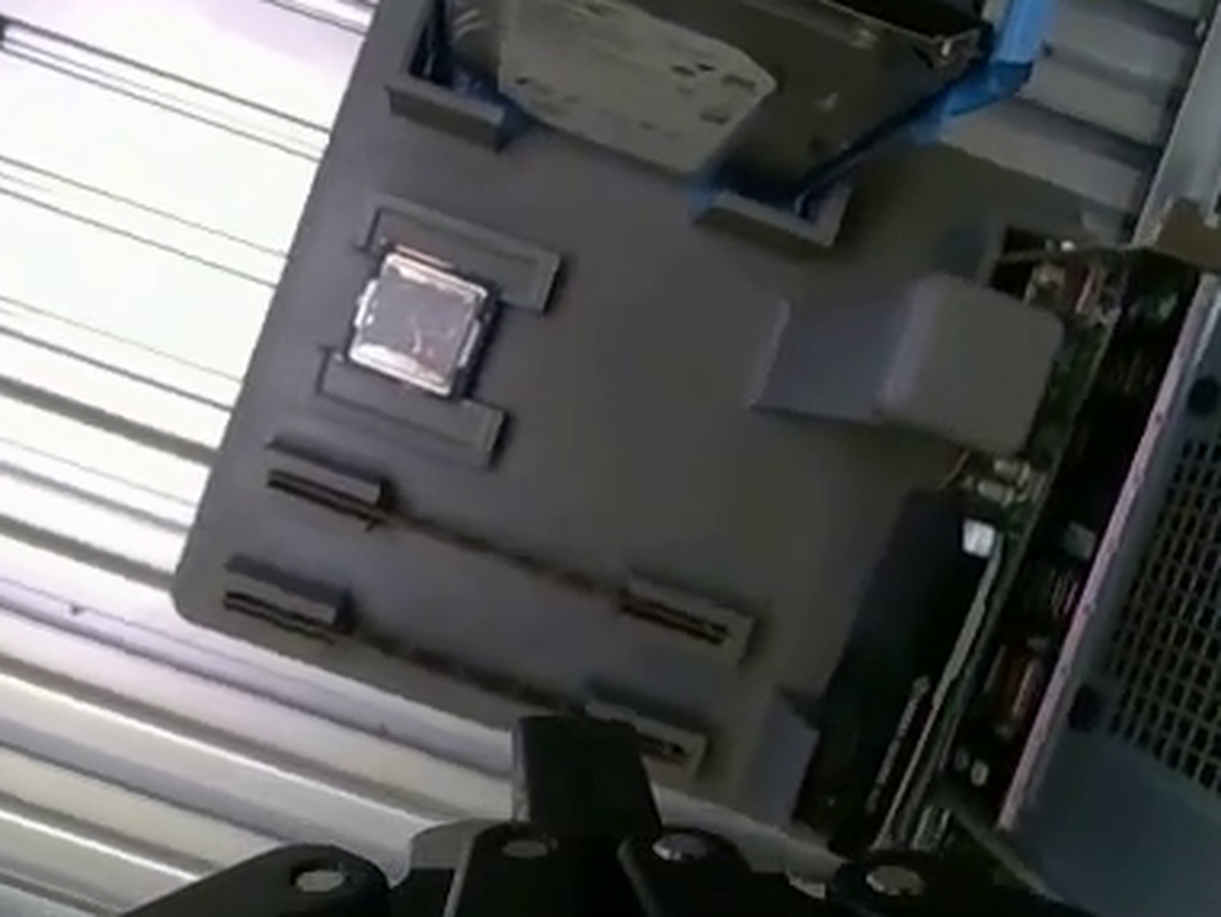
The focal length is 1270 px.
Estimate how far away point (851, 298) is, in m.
0.368
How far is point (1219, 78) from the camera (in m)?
0.362
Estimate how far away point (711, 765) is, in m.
0.370
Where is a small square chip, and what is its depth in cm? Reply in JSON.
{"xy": [423, 317], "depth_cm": 35.4}
